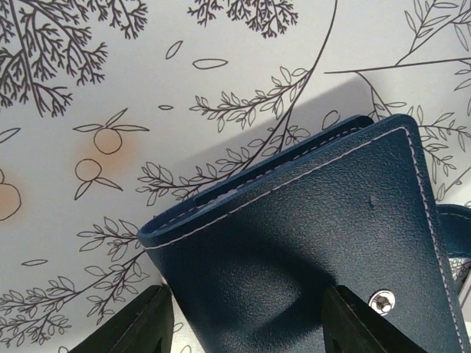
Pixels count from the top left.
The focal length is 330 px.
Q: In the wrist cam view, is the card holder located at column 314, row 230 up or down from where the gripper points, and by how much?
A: To line the gripper up with the card holder in its own frame, it must move 2.3 centimeters up.
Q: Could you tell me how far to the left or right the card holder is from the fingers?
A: In the left-right direction, the card holder is displaced from the claw by 1.7 centimeters to the right.
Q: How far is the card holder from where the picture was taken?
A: The range from the camera to the card holder is 8.9 centimeters.
